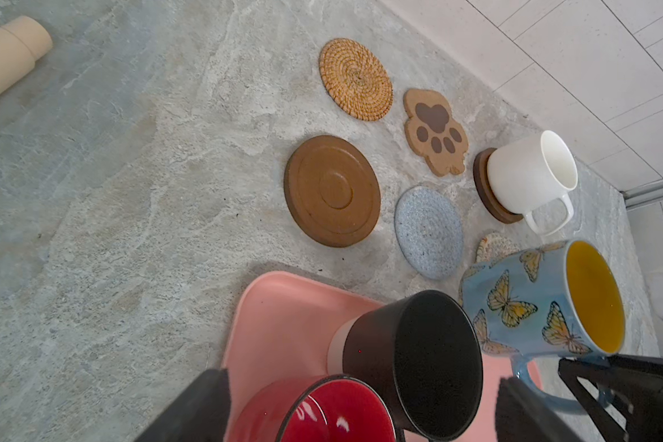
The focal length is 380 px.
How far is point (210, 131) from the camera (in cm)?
34.3
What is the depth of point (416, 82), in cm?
54.8
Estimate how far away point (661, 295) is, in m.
0.251
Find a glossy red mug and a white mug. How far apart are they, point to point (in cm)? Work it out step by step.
Glossy red mug: at (311, 434), depth ≈ 29.1 cm
White mug: at (530, 168), depth ≈ 49.4 cm
Offset in the image plane ≈ 31.9 cm
Depth offset = 49.4 - 29.1 = 20.3 cm
Total distance = √(offset in the image plane² + depth offset²) = √(31.9² + 20.3²) = 37.8 cm
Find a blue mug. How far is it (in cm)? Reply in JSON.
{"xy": [542, 305], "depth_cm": 30.3}
